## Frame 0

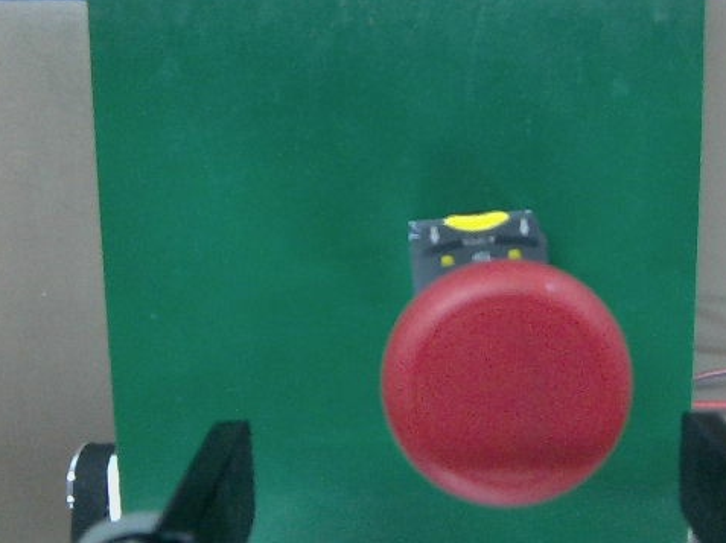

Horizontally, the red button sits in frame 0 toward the right.
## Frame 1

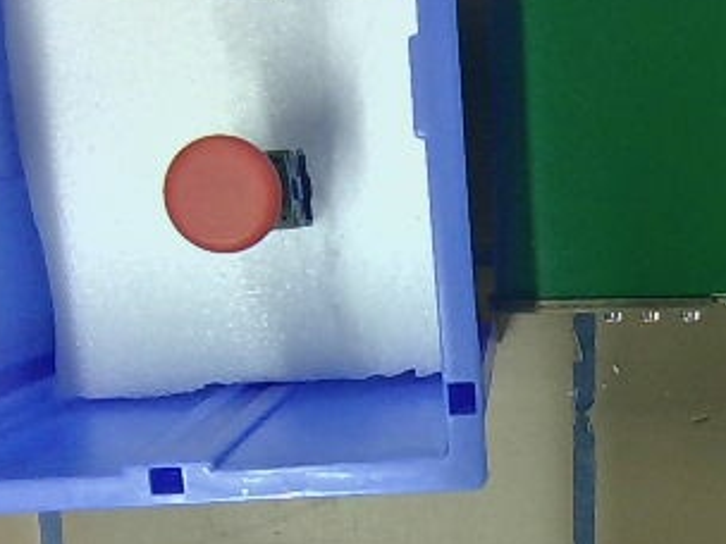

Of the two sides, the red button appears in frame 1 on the left.
